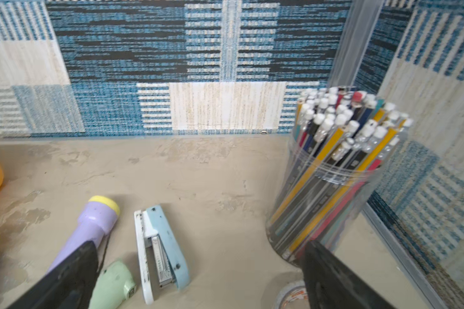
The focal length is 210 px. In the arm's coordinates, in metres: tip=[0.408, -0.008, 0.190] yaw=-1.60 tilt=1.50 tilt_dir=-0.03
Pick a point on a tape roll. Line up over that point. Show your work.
Tape roll: pixel (288, 301)
Spot straight below the gripper: below the picture
Error right in the picture ~ 0.087 m
Error up in the picture ~ 0.054 m
Picture right, in the arm's axes = (cos(yaw), sin(yaw)) = (cos(-1.60), sin(-1.60)) = (-0.029, -1.000)
Picture up, in the arm's axes = (-sin(yaw), cos(yaw)) = (1.000, -0.029)
Move = error right * picture right + error up * picture up = 0.087 * (-0.029, -1.000) + 0.054 * (1.000, -0.029) = (0.051, -0.089) m
Target = tip + move = (0.408, -0.008) + (0.051, -0.089) = (0.459, -0.097) m
Distance to move = sqrt(0.051**2 + (-0.089)**2) = 0.103 m
Lined up before moving (within 0.02 m)? 0.103 >= 0.02, so no
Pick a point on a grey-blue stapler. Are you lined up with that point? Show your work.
Grey-blue stapler: pixel (161, 248)
Spot straight below the gripper: below the picture
Error right in the picture ~ -0.052 m
Error up in the picture ~ 0.097 m
Picture right, in the arm's axes = (cos(yaw), sin(yaw)) = (cos(-1.60), sin(-1.60)) = (-0.029, -1.000)
Picture up, in the arm's axes = (-sin(yaw), cos(yaw)) = (1.000, -0.029)
Move = error right * picture right + error up * picture up = -0.052 * (-0.029, -1.000) + 0.097 * (1.000, -0.029) = (0.099, 0.049) m
Target = tip + move = (0.408, -0.008) + (0.099, 0.049) = (0.507, 0.041) m
Distance to move = sqrt(0.099**2 + 0.049**2) = 0.110 m
Lined up (within 0.02 m)? 0.110 >= 0.02, so no
